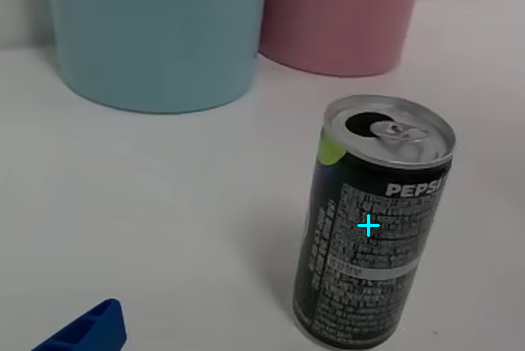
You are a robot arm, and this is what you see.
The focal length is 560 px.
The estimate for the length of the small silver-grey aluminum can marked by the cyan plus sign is 114 mm.
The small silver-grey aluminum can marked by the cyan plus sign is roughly 49 mm across.
